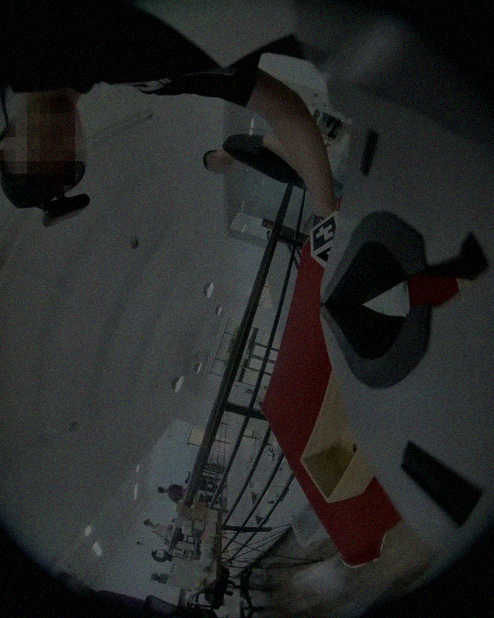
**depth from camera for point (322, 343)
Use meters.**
0.47m

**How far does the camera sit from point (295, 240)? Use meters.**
1.26m

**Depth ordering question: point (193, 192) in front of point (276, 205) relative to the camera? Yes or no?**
yes

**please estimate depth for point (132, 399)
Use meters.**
3.45m

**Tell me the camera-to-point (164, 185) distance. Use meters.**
2.54m

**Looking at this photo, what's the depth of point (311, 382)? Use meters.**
0.44m

